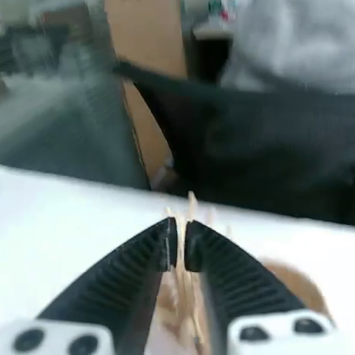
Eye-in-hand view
Distance to pixel <6, 305> exceeds distance to pixel <121, 301> by how much? Use a full sentence.
Answer:
Subtracting the depth of pixel <121, 301> from that of pixel <6, 305> gives 342 millimetres.
Distance to pixel <193, 164> exceeds distance to pixel <0, 301> by how much? Use a full sentence.
Answer:
Subtracting the depth of pixel <0, 301> from that of pixel <193, 164> gives 222 millimetres.
Distance to pixel <171, 87> exceeds distance to pixel <104, 342> by how much? Use a full sentence.
Answer:
Subtracting the depth of pixel <104, 342> from that of pixel <171, 87> gives 445 millimetres.
What's the distance to pixel <94, 222> from the camera position? Use a full sentence.
Answer:
The camera sees pixel <94, 222> at a depth of 516 millimetres.
